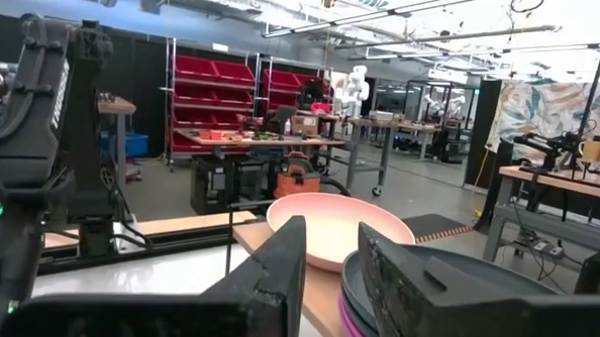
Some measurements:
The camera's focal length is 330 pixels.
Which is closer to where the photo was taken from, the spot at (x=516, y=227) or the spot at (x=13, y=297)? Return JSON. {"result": "spot at (x=13, y=297)"}
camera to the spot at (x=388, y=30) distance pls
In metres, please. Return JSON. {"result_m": 5.35}
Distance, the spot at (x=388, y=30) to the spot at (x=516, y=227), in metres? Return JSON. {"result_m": 3.88}
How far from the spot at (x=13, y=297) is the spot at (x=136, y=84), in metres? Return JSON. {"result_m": 4.18}
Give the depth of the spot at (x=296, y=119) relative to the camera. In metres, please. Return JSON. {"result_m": 3.74}
